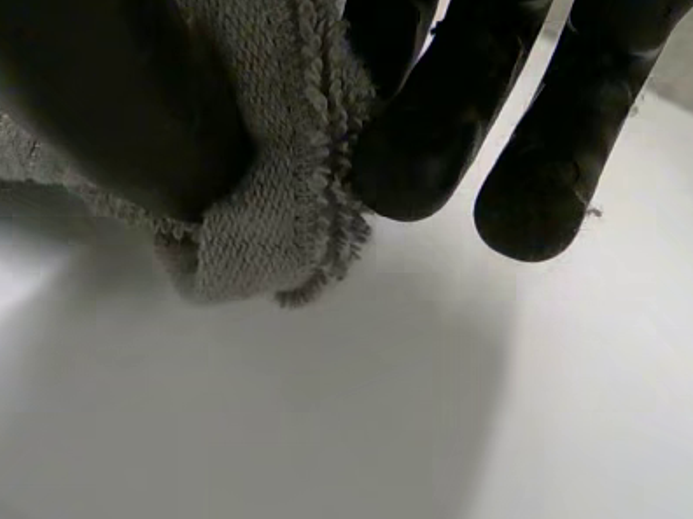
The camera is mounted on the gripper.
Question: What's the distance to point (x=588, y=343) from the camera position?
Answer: Around 0.266 m.

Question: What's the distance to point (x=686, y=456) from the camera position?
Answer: Around 0.250 m.

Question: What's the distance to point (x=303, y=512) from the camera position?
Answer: Around 0.170 m.

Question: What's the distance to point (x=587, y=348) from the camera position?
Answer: Around 0.263 m.

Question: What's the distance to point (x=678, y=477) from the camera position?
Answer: Around 0.241 m.

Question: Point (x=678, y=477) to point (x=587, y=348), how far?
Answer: Around 0.053 m.

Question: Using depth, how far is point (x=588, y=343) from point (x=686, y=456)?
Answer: Around 0.051 m.

